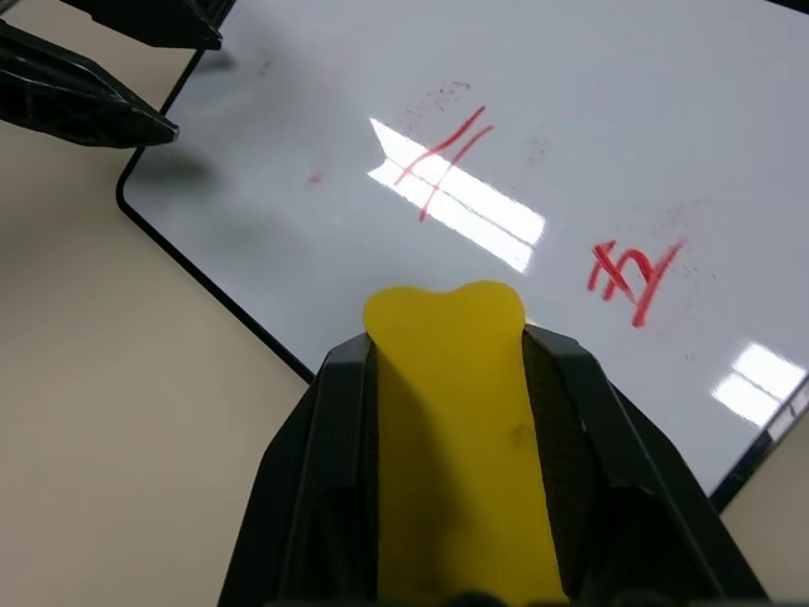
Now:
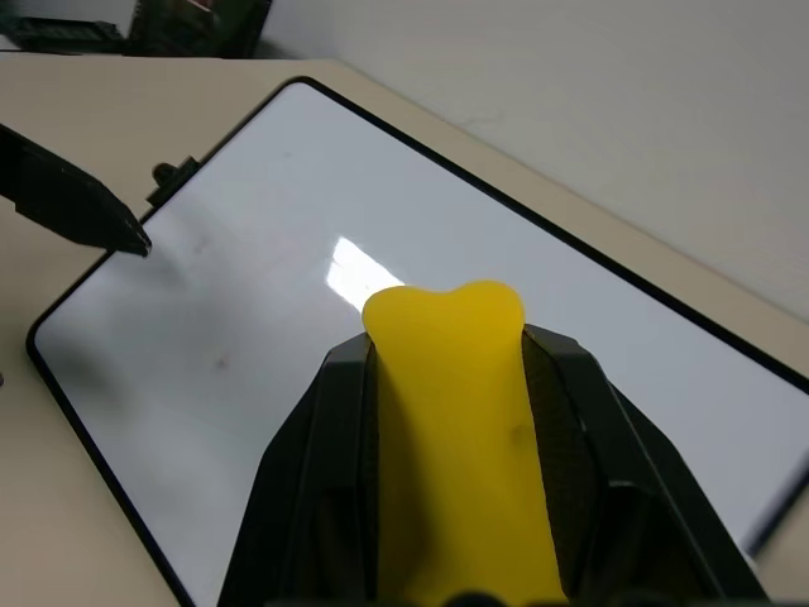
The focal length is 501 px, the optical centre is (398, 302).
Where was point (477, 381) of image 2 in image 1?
moved
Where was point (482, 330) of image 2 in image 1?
moved
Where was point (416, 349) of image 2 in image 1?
moved
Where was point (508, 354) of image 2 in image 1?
moved
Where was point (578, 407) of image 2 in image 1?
on the gripper
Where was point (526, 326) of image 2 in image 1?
on the gripper
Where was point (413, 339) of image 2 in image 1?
moved
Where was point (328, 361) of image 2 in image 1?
on the gripper
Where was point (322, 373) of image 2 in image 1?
on the gripper
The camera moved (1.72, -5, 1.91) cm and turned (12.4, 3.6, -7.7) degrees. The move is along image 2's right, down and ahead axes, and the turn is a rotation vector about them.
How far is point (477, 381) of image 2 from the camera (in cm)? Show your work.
Same point in image 1: it moved, so can't triangulate
Depth ≈ 9.4 cm
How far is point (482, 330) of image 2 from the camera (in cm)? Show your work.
Same point in image 1: it moved, so can't triangulate
Depth ≈ 9.8 cm
